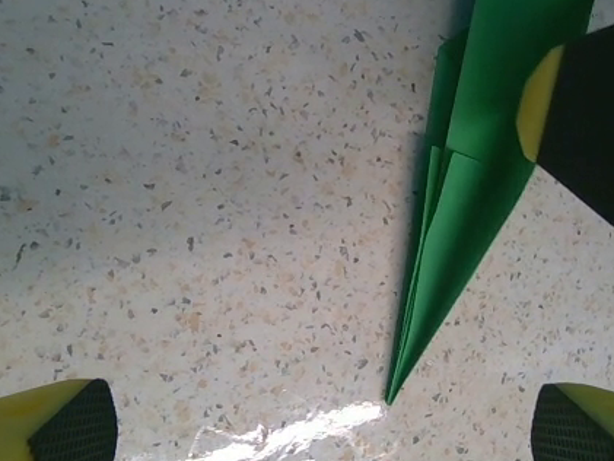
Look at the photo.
For this image, determine the depth of the spot at (6,274). A rough figure will do. Tell me briefly. Maybe 157 millimeters.
camera-to-spot at (511,146) minus camera-to-spot at (191,158)? A rough figure will do. Answer in a sentence. It's 49 millimeters deeper.
How long would a straight line from the spot at (223,69) to the spot at (568,196) be? A rough figure will do. Tell me briefly. 167 millimeters
The spot at (239,232) and the spot at (568,196): which of them is farther from the lens? Answer in a sentence. I'd go with the spot at (568,196).
